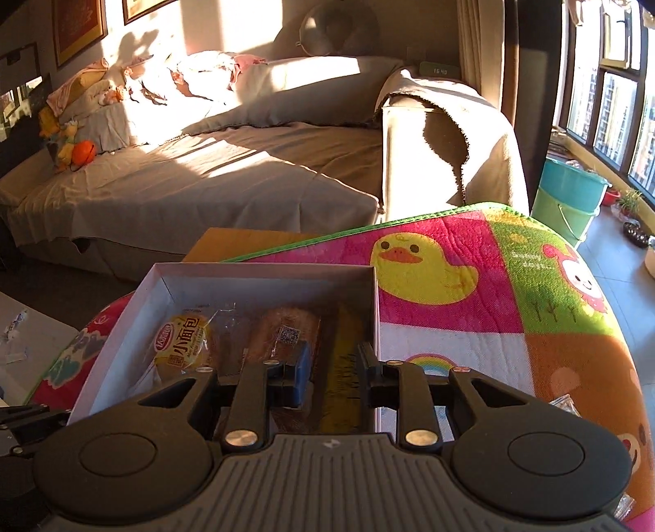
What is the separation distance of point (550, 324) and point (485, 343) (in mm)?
81

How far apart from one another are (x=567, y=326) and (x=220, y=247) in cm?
42.1

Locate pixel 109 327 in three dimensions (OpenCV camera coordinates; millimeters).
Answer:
(-244, 56, 269)

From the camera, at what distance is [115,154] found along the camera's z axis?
3.817 feet

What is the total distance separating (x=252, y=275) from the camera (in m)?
0.242

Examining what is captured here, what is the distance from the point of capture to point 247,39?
1.077m

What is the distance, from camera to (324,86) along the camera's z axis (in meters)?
0.984

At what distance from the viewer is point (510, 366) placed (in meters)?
0.223

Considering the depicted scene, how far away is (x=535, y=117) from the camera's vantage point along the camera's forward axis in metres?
0.805

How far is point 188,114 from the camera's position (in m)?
1.136

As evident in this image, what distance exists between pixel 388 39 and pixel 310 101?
421 millimetres

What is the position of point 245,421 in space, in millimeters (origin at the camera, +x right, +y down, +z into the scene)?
(-20, 33, 63)

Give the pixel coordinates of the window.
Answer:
(606, 94)

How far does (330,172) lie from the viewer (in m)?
0.708

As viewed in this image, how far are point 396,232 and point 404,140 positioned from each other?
0.823 ft

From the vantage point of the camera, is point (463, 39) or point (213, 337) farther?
point (463, 39)

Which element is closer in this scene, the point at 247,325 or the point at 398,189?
the point at 247,325
